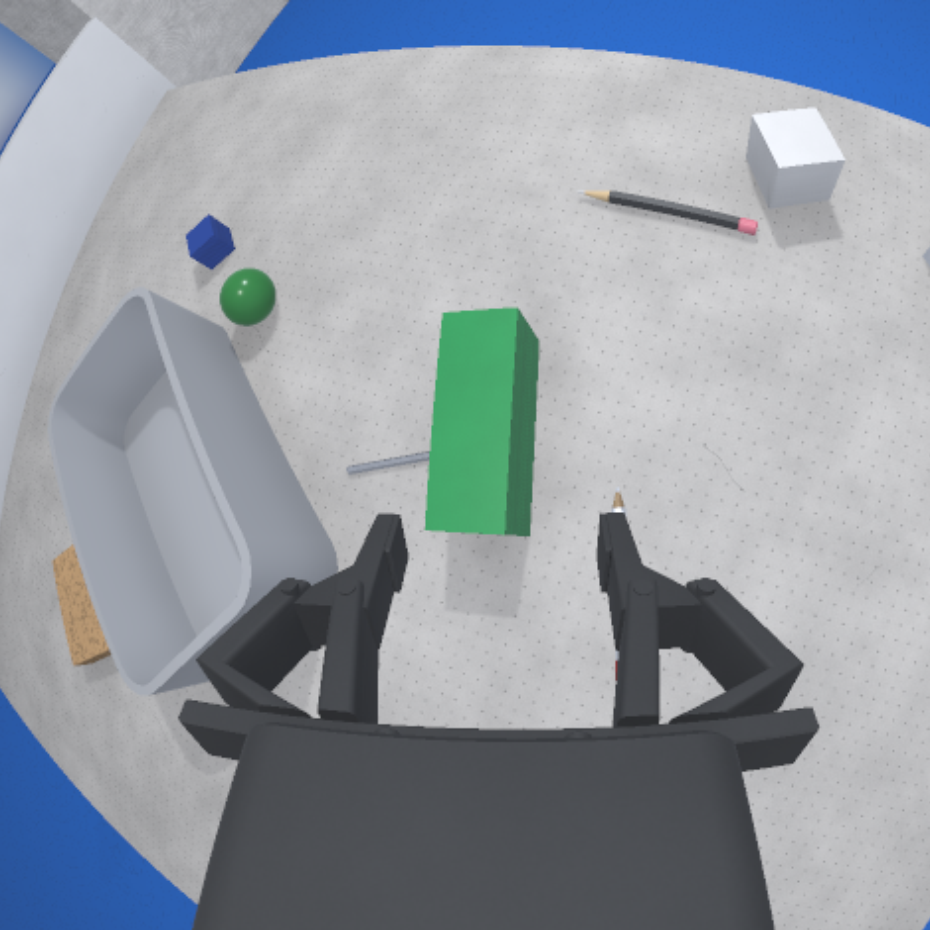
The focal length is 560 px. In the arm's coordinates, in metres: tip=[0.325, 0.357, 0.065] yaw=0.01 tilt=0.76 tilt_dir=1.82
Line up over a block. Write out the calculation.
Block: at (483, 424)
Spot straight below the gripper: (574, 539)
Offset right in the picture ≈ -0.032 m
Offset up in the picture ≈ 0.051 m
Picture right, in the arm's axes = (cos(yaw), sin(yaw)) = (cos(0.01), sin(0.01)) = (1.000, 0.010)
Picture up, in the arm's axes = (-sin(yaw), cos(yaw)) = (-0.010, 1.000)
Move = offset right · picture right + offset up · picture up = -0.032 · (1.000, 0.010) + 0.051 · (-0.010, 1.000) = (-0.033, 0.051) m
Goal = tip + move = (0.325, 0.357) + (-0.033, 0.051) = (0.292, 0.408) m
Distance to move = √((-0.033)² + 0.051²) = 0.061 m
Already lined up (within 0.02 m)? 0.061 ≥ 0.02, so no
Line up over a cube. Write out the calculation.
Cube: at (210, 242)
Spot straight below the gripper: (574, 539)
Offset right in the picture ≈ -0.263 m
Offset up in the picture ≈ 0.217 m
Picture right, in the arm's axes = (cos(yaw), sin(yaw)) = (cos(0.01), sin(0.01)) = (1.000, 0.010)
Picture up, in the arm's axes = (-sin(yaw), cos(yaw)) = (-0.010, 1.000)
Move = offset right · picture right + offset up · picture up = -0.263 · (1.000, 0.010) + 0.217 · (-0.010, 1.000) = (-0.265, 0.214) m
Goal = tip + move = (0.325, 0.357) + (-0.265, 0.214) = (0.060, 0.571) m
Distance to move = √((-0.265)² + 0.214²) = 0.341 m
Already lined up (within 0.02 m)? 0.341 ≥ 0.02, so no
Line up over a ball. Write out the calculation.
Ball: at (248, 297)
Spot straight below the gripper: (574, 539)
Offset right in the picture ≈ -0.199 m
Offset up in the picture ≈ 0.151 m
Picture right, in the arm's axes = (cos(yaw), sin(yaw)) = (cos(0.01), sin(0.01)) = (1.000, 0.010)
Picture up, in the arm's axes = (-sin(yaw), cos(yaw)) = (-0.010, 1.000)
Move = offset right · picture right + offset up · picture up = -0.199 · (1.000, 0.010) + 0.151 · (-0.010, 1.000) = (-0.201, 0.149) m
Goal = tip + move = (0.325, 0.357) + (-0.201, 0.149) = (0.124, 0.506) m
Distance to move = √((-0.201)² + 0.149²) = 0.250 m
Already lined up (within 0.02 m)? 0.250 ≥ 0.02, so no
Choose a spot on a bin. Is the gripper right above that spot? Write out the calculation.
Bin: at (163, 493)
Spot straight below the gripper: (574, 539)
Offset right in the picture ≈ -0.302 m
Offset up in the picture ≈ 0.031 m
Picture right, in the arm's axes = (cos(yaw), sin(yaw)) = (cos(0.01), sin(0.01)) = (1.000, 0.010)
Picture up, in the arm's axes = (-sin(yaw), cos(yaw)) = (-0.010, 1.000)
Move = offset right · picture right + offset up · picture up = -0.302 · (1.000, 0.010) + 0.031 · (-0.010, 1.000) = (-0.302, 0.028) m
Goal = tip + move = (0.325, 0.357) + (-0.302, 0.028) = (0.023, 0.385) m
Distance to move = √((-0.302)² + 0.028²) = 0.303 m
Lined up (within 0.02 m)? 0.303 ≥ 0.02, so no
